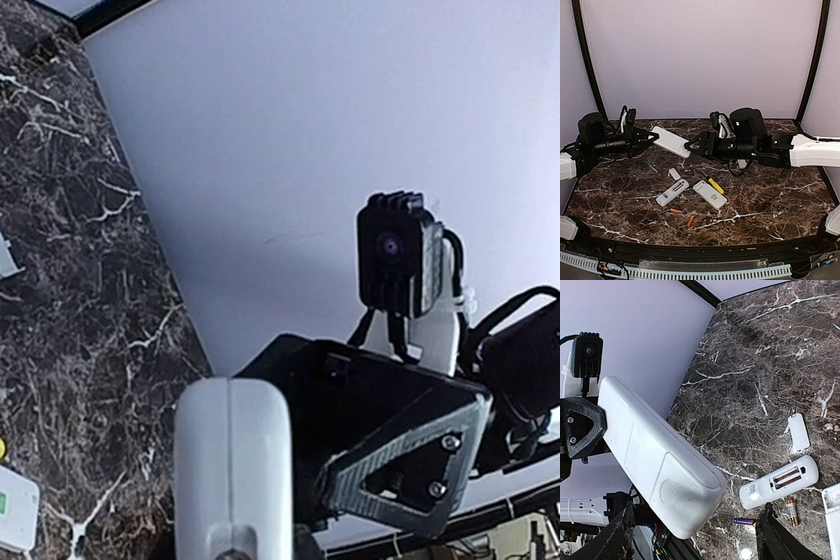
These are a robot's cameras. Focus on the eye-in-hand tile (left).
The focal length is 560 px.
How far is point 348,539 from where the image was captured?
0.895 meters

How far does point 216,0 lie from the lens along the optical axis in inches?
31.73

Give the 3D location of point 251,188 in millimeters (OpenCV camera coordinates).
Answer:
(-43, -139, 841)

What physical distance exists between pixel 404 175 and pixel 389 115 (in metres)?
0.091

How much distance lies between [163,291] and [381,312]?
1.719ft

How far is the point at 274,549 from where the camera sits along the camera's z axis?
0.230 feet

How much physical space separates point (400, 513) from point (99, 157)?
625mm

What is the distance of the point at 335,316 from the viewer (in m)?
0.844

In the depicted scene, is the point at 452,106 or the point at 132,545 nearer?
the point at 132,545

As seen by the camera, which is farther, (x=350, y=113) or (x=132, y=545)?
(x=350, y=113)

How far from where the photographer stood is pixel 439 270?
247mm

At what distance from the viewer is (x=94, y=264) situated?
60.0cm

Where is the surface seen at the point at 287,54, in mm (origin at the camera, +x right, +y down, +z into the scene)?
(16, -343, 801)

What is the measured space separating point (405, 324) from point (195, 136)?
2.197 ft

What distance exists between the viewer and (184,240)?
0.872 metres

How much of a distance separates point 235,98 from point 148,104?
0.485ft

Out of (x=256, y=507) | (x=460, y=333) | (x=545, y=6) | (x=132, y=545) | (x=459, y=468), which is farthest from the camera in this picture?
(x=545, y=6)

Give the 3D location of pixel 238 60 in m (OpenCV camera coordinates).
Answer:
(-0.060, -0.340, 0.815)

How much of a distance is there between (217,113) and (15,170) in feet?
1.310

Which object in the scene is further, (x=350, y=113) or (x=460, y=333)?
(x=350, y=113)

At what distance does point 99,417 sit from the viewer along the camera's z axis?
505mm

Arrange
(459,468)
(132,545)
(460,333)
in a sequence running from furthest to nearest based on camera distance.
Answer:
1. (132,545)
2. (460,333)
3. (459,468)

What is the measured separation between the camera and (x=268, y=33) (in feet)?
2.626
